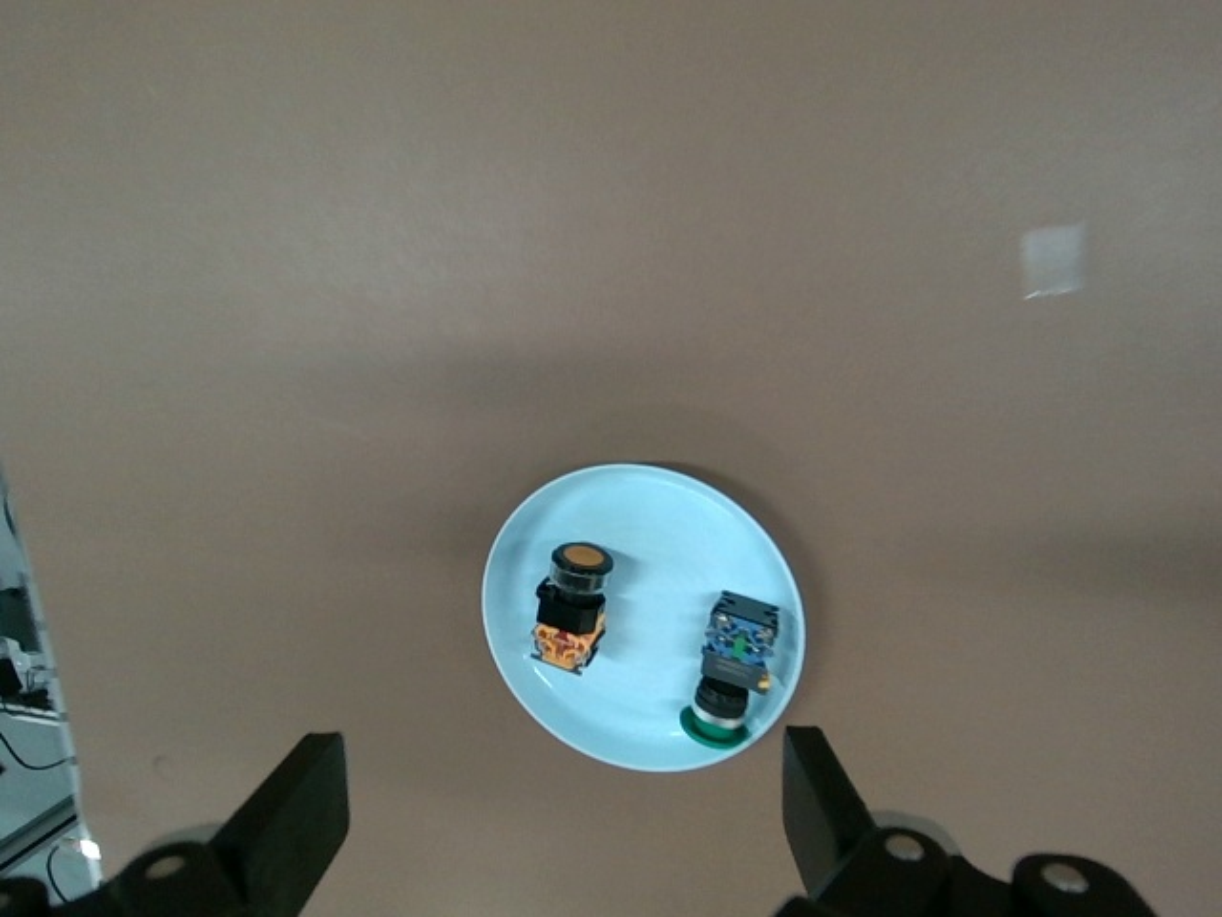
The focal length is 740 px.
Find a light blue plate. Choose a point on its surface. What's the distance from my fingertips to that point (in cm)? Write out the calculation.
Where the fingertips would meet: at (570, 746), depth: about 16.4 cm
Light blue plate: at (680, 539), depth: about 41.2 cm
Ahead = object depth - fingertip depth = 41.2 - 16.4 = 24.8 cm
Right of the fingertips: about 4.6 cm
Down from the fingertips: about -2.2 cm
Total distance = sqrt(ahead^2 + right^2 + down^2) = sqrt(24.8^2 + 4.6^2 + (-2.2)^2) = 25.3 cm
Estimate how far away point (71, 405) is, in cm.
52.1
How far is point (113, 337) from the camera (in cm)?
49.6
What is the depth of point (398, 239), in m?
0.42
